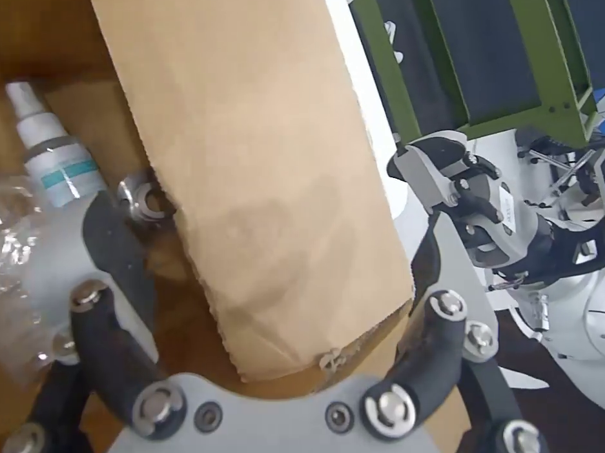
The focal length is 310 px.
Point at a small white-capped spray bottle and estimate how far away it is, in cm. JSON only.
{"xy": [51, 158], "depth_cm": 18.4}
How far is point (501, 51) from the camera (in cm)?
95.5
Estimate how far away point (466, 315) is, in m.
0.08
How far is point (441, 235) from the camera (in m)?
0.10
